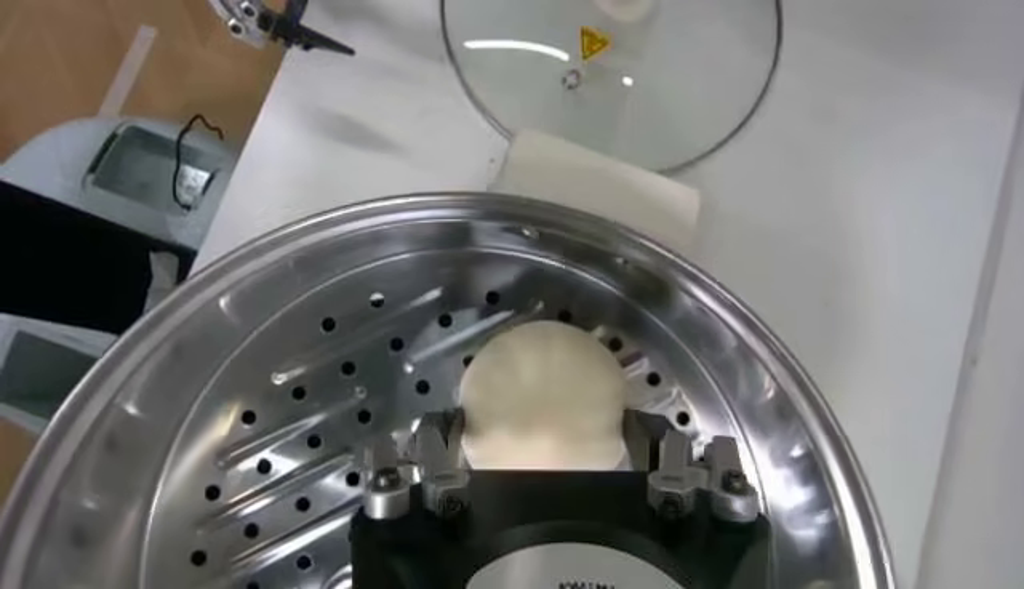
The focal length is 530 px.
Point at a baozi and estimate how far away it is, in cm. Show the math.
Location: (541, 392)
Edge pixels: (460, 395), (626, 395)
Size in the image = 626 - 460 = 166 px
Real size ≈ 7.3 cm
Distance from the camera = focal length × real size / size in the image = 530 × 7.3 / 166 = 23.3 cm
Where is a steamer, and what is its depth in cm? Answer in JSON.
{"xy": [751, 368], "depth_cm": 20.1}
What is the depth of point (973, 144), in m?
0.443
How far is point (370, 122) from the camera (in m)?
0.413
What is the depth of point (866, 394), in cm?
40.9
